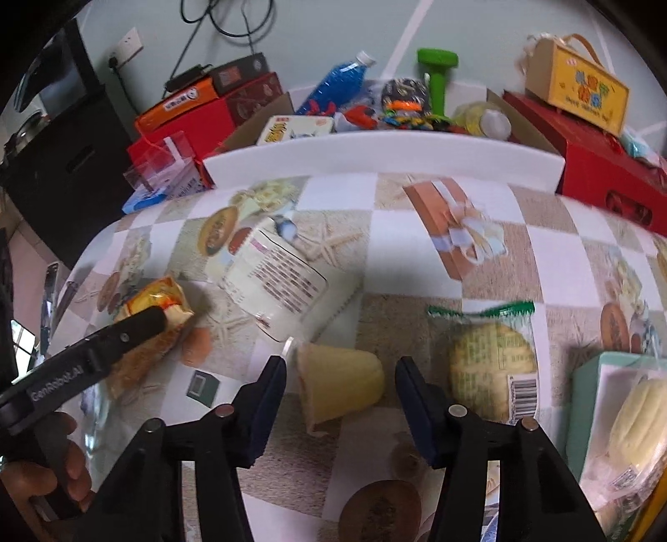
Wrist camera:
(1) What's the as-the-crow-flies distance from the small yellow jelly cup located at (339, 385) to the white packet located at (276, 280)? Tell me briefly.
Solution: 75 millimeters
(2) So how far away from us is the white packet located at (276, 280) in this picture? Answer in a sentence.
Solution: It's 149 millimeters away.
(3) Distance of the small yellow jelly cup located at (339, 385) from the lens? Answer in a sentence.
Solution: The depth is 104 millimeters.
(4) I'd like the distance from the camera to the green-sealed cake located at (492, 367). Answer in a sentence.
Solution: That's 101 millimeters.
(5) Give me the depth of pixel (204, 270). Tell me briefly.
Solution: Somewhere near 190 millimeters.
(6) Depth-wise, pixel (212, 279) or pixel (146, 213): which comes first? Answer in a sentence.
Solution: Pixel (212, 279) is in front.
